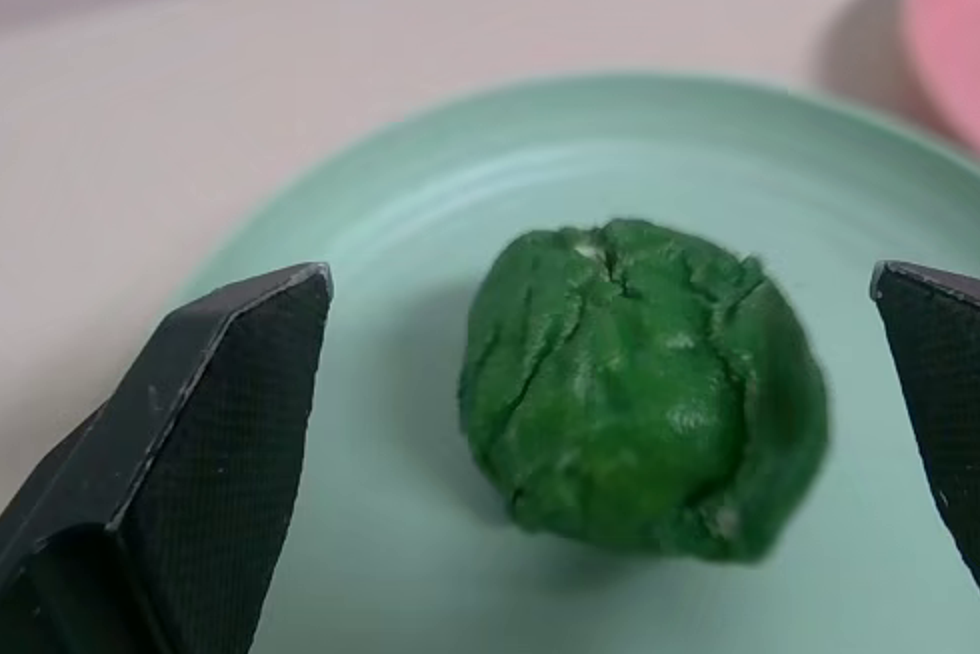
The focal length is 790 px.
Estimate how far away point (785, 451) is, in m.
0.112
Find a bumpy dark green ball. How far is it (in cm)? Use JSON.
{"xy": [641, 389], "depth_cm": 11.3}
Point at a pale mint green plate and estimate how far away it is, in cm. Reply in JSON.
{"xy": [393, 197], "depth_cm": 19.4}
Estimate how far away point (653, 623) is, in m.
0.125
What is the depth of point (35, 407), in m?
0.171
